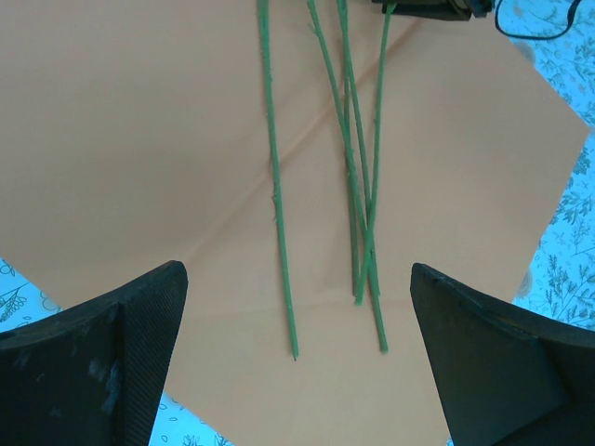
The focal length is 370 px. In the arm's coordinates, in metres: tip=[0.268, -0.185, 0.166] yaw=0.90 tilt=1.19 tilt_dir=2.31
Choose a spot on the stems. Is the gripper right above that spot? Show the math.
Stems: pixel (275, 167)
Where the gripper would land: (230, 299)
Error right in the picture ≈ 0.032 m
Error up in the picture ≈ 0.114 m
Picture right, in the arm's axes = (cos(yaw), sin(yaw)) = (cos(0.90), sin(0.90)) = (0.622, 0.783)
Picture up, in the arm's axes = (-sin(yaw), cos(yaw)) = (-0.783, 0.622)
Move = error right · picture right + error up · picture up = 0.032 · (0.622, 0.783) + 0.114 · (-0.783, 0.622) = (-0.069, 0.096) m
Target = tip + move = (0.268, -0.185) + (-0.069, 0.096) = (0.199, -0.089) m
Length of the move = √((-0.069)² + 0.096²) = 0.118 m
Lined up (within 0.02 m)? 0.118 ≥ 0.02, so no
